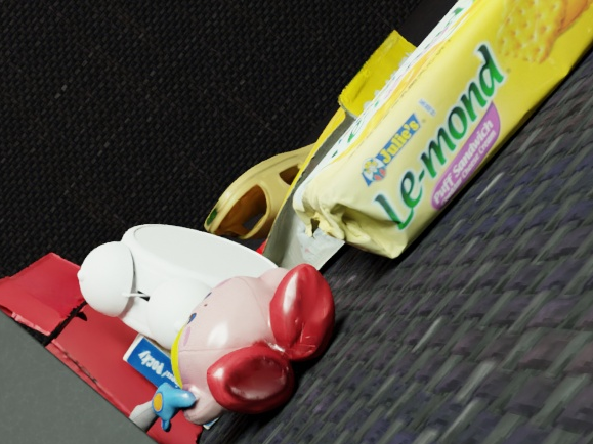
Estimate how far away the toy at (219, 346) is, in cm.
57.8
